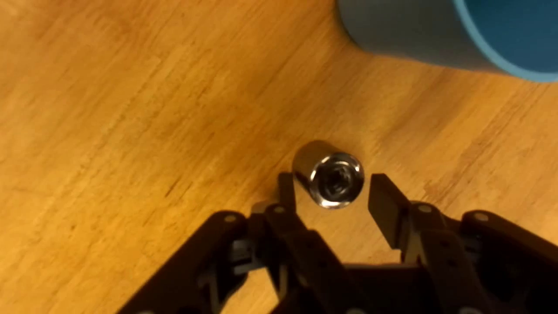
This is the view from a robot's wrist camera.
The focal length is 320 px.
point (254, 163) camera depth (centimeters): 16
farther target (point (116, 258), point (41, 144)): point (116, 258)
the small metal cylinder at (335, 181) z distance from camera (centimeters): 15
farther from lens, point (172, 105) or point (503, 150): point (503, 150)
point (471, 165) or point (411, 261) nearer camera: point (411, 261)
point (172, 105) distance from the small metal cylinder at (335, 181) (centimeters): 8
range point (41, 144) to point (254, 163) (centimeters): 9
